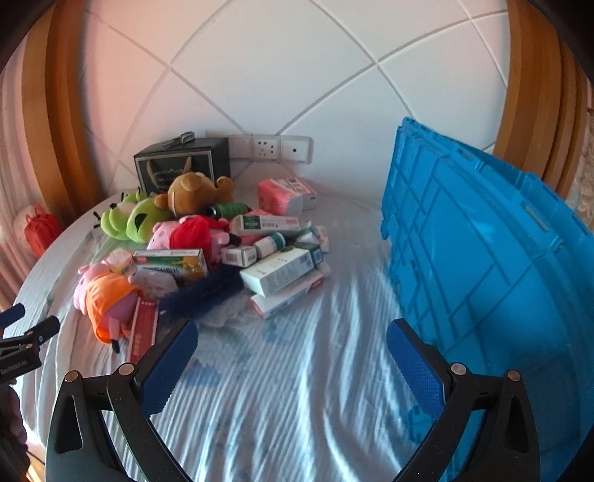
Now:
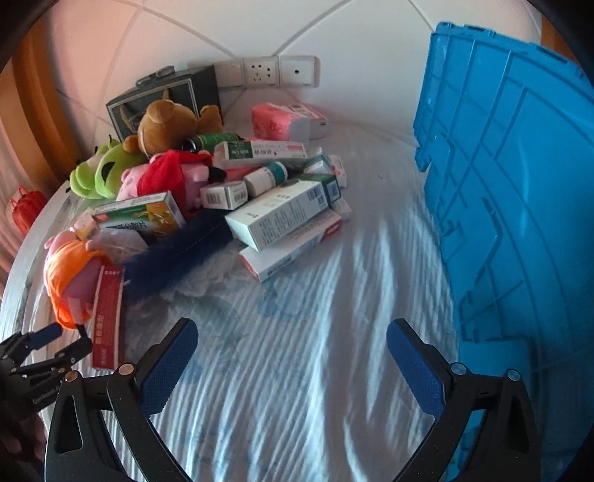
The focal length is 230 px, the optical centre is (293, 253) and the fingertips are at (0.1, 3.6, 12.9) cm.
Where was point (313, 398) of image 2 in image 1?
[302, 396]
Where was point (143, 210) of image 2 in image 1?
[180, 260]
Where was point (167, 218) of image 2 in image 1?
[198, 268]
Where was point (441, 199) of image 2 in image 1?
[393, 260]
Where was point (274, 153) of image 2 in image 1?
[276, 226]
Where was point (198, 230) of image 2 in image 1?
[219, 279]
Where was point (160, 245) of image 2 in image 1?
[187, 287]
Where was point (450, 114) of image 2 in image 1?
[400, 198]
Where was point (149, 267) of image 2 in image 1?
[179, 303]
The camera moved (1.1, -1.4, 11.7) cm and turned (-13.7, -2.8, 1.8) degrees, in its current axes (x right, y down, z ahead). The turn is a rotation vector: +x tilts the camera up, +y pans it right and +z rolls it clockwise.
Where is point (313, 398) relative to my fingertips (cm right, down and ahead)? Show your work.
In image 1: (302, 396)
Lens distortion: too large to triangulate
Depth ~ 18.8 cm
Right of the camera ~ 2.0 cm
Down from the camera ~ 14.0 cm
From the fingertips = (right, down, depth) - fingertips = (2.0, 14.0, 18.8) - (0.1, 3.6, 12.9) = (1.9, 10.4, 5.9) cm
Between the fingers? no
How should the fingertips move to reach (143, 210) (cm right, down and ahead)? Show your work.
In image 1: (180, 260)
Lens distortion: too large to triangulate
Depth ~ 23.3 cm
Right of the camera ~ -18.1 cm
Down from the camera ~ -5.2 cm
From the fingertips = (right, down, depth) - fingertips = (-18.1, -5.2, 23.3) - (0.1, 3.6, 12.9) = (-18.2, -8.8, 10.4) cm
Between the fingers? no
